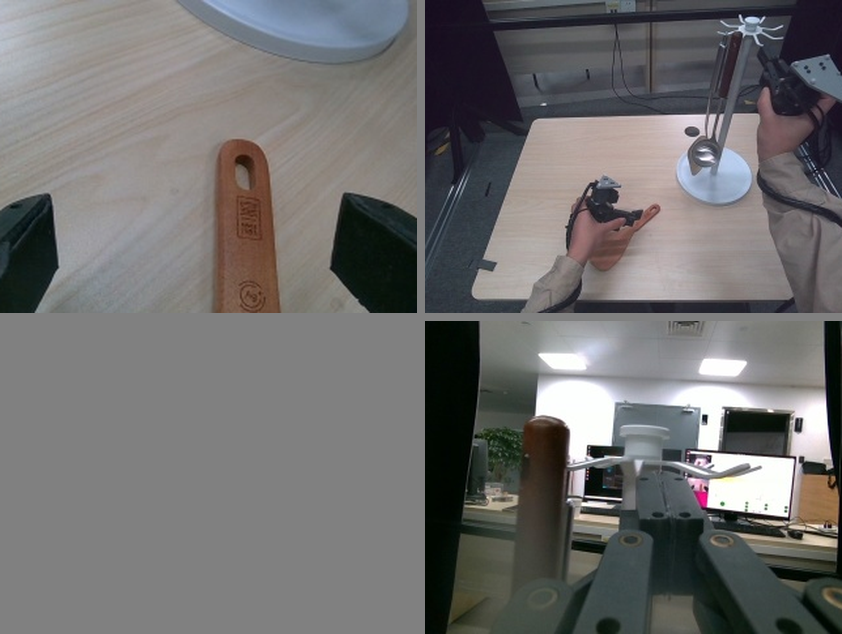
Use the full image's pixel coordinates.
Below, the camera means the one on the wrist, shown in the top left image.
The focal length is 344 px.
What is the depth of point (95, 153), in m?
0.162
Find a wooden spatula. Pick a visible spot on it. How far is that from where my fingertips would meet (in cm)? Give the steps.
Where the fingertips would meet: pixel (188, 212), depth ≈ 11.4 cm
Wooden spatula: pixel (247, 261), depth ≈ 14.0 cm
Ahead = object depth - fingertip depth = 14.0 - 11.4 = 2.6 cm
Right of the fingertips ≈ 2.6 cm
Down from the fingertips ≈ 2.2 cm
Straight-line distance = sqrt(ahead^2 + right^2 + down^2) = sqrt(2.6^2 + 2.6^2 + 2.2^2) = 4.3 cm
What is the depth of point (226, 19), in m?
0.219
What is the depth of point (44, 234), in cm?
8.7
